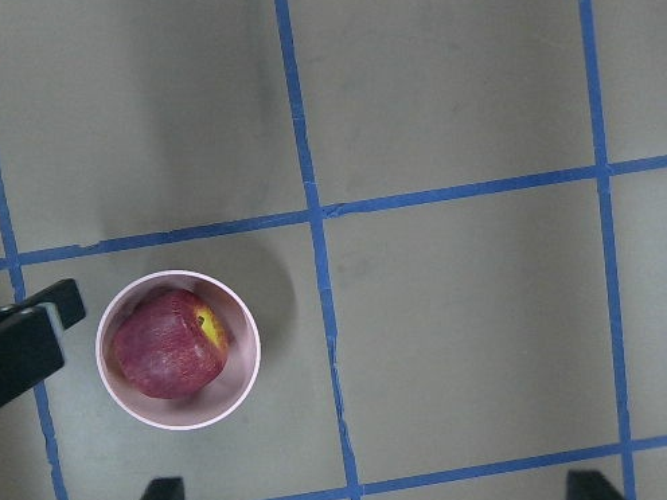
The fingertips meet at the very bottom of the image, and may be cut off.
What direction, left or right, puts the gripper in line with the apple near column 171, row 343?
Pretty sure it's left.
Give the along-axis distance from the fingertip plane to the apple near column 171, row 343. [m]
Approx. 0.286 m.
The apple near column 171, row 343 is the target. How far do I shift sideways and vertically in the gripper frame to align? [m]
Shift 0.125 m to the left and 0.029 m down.
